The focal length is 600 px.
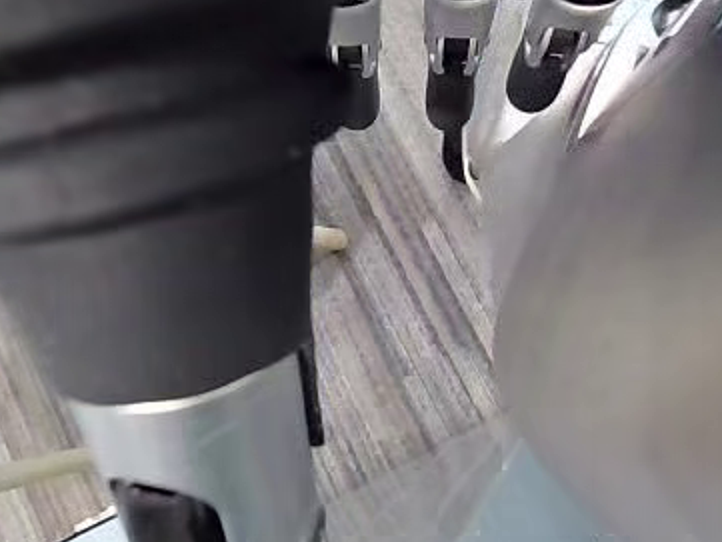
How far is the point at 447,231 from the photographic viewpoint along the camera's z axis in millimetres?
654

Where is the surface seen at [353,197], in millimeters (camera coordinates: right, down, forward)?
(-10, -85, 688)

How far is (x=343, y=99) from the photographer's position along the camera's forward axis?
0.209ft

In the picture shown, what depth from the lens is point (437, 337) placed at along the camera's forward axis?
663 mm

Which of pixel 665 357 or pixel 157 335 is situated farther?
pixel 665 357

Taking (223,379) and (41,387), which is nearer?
(223,379)

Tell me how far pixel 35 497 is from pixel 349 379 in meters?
0.53

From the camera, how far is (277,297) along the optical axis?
2.52 inches

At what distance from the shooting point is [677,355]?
12.9 centimetres

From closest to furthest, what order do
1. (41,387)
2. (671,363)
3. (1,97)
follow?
(1,97), (671,363), (41,387)

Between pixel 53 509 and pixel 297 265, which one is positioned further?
pixel 53 509

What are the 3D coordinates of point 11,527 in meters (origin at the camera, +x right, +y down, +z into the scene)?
(-0.516, 0.377, 0.895)

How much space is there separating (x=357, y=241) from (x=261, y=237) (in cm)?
63.0

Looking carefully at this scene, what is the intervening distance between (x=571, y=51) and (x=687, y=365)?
0.281 feet

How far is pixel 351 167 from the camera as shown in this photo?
688 mm

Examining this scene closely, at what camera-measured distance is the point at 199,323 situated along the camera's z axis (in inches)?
2.34

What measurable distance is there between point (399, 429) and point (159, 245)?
2.149 ft

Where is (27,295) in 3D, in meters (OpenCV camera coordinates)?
(-0.032, 0.002, 0.057)

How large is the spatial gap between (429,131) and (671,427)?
1.831ft

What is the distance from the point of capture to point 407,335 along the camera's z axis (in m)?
0.68

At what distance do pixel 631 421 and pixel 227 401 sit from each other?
0.11 m

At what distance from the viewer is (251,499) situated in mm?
67

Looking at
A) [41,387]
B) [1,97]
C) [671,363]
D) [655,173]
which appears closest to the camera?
[1,97]
